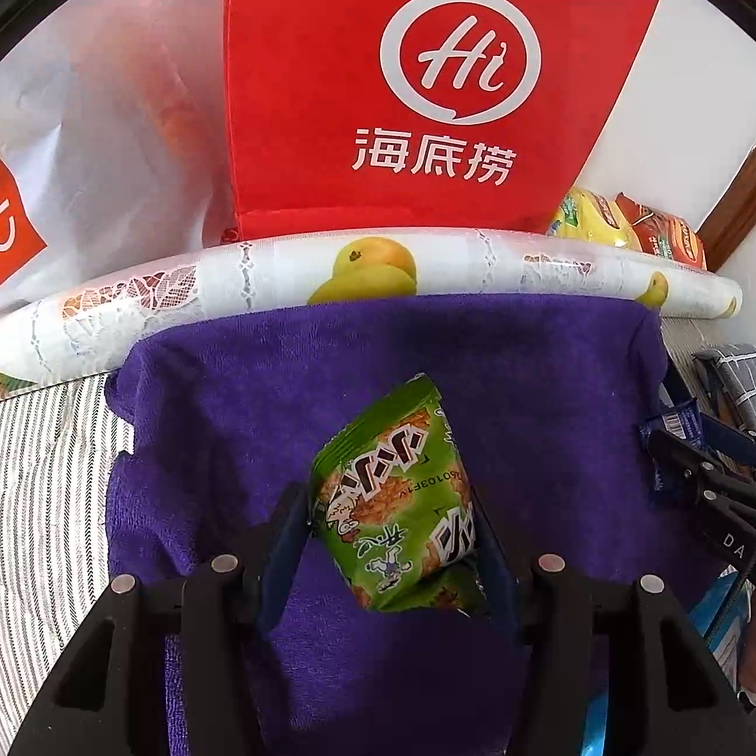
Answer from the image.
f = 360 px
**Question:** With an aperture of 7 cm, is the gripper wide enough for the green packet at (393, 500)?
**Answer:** yes

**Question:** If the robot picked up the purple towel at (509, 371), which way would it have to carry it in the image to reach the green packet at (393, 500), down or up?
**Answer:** down

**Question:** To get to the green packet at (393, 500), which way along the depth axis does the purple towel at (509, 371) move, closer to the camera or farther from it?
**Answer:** closer

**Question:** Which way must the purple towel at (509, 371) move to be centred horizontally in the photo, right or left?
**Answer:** left

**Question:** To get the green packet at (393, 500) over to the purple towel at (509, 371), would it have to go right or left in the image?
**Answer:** right

